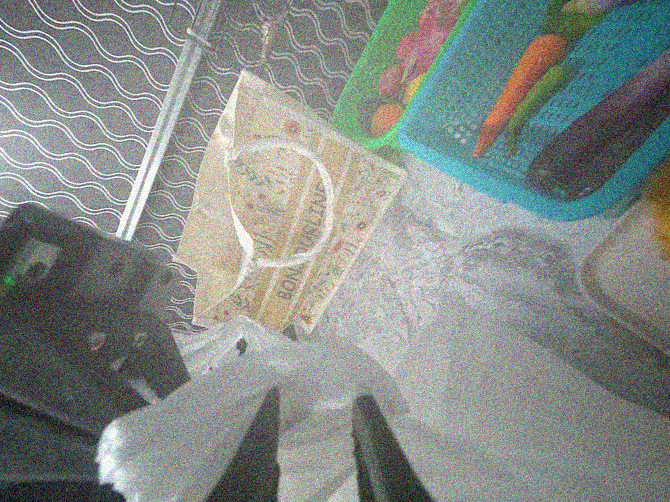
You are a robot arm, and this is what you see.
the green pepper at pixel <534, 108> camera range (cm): 35.5
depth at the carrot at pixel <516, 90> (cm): 36.3
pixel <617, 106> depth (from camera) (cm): 26.7
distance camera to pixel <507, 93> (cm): 37.0
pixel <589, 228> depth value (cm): 28.7
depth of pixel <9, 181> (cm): 49.3
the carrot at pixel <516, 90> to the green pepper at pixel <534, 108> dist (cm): 3.1
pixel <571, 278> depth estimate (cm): 28.6
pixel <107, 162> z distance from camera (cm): 53.5
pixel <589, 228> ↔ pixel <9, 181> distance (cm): 89.8
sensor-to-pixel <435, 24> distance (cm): 42.3
